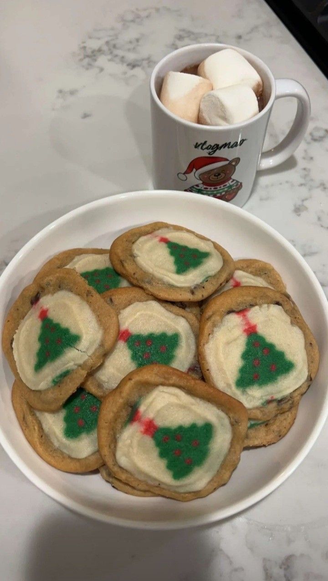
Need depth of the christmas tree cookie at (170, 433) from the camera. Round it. I'd estimate 34 centimeters.
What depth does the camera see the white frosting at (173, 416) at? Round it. The white frosting at (173, 416) sits about 34 centimeters away.
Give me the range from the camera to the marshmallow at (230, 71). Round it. 41 centimeters, roughly.
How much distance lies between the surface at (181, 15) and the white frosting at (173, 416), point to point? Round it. Best guess: 43 centimeters.
